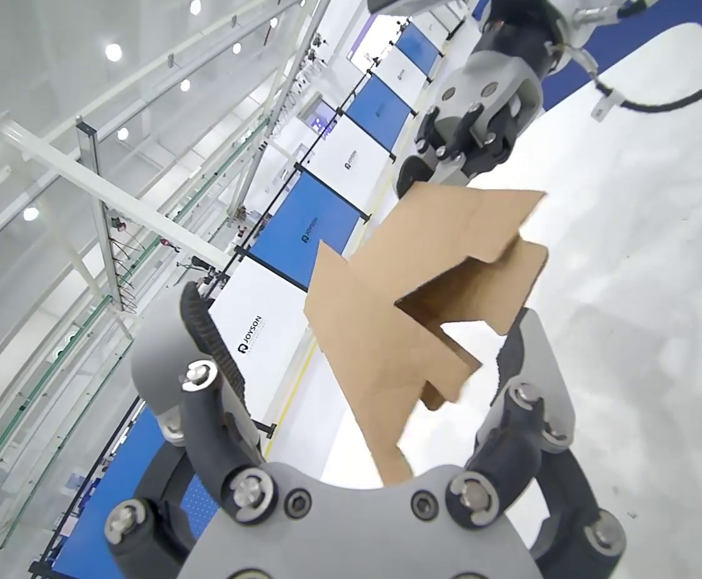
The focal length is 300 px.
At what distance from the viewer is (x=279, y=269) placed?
310.9 centimetres

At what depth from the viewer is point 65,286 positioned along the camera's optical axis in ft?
16.431

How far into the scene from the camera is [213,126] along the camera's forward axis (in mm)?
5851

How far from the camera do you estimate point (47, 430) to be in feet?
15.350

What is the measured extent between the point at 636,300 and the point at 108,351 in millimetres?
7454

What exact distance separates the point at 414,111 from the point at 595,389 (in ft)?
19.480

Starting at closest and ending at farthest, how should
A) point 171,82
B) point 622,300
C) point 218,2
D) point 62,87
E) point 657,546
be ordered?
point 657,546, point 622,300, point 62,87, point 171,82, point 218,2

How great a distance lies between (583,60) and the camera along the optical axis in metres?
0.193

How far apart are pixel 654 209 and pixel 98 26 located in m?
5.138

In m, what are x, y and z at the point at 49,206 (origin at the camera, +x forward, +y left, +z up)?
(3.553, 3.728, 1.027)

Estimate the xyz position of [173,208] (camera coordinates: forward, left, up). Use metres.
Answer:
(5.767, 3.417, 1.571)

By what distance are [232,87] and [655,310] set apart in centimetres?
750.5

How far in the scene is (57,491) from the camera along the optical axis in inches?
157.19

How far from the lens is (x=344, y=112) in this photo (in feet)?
14.278

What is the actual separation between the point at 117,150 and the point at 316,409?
4999 mm

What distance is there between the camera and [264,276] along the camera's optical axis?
297.5cm

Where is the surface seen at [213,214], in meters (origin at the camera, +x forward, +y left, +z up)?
(6.218, 2.839, 1.542)

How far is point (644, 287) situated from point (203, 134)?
7003mm

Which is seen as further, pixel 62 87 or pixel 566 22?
pixel 62 87

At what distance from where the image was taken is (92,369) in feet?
17.922

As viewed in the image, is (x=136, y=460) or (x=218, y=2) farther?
(x=218, y=2)

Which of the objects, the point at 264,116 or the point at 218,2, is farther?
the point at 264,116

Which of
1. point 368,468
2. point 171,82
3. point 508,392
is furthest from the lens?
point 171,82
